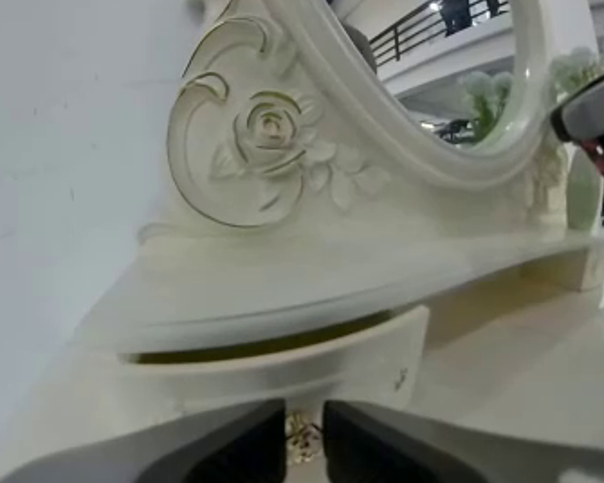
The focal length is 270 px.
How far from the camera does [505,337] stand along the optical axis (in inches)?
9.87

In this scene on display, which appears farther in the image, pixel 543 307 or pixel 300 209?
pixel 543 307

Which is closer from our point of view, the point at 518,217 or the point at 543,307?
the point at 543,307

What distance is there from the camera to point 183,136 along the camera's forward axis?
0.645 ft

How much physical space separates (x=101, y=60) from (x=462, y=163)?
1.277 ft

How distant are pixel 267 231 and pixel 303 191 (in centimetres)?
4.8

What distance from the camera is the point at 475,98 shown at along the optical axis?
476mm

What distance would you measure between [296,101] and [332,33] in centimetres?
7.4

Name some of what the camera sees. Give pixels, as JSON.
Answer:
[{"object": "mirror", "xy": [410, 2]}]

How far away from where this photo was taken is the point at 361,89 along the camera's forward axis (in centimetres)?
23.2

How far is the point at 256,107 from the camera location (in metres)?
0.211

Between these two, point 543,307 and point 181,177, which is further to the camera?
point 543,307

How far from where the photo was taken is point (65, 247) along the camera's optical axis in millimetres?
220

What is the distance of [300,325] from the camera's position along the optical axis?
11.9 cm

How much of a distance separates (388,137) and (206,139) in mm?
166

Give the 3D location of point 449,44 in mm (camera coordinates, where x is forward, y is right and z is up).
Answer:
(3233, 2116, 2872)

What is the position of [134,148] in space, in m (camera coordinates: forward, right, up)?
(0.224, -0.154, 0.089)

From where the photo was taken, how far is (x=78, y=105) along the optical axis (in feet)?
0.649
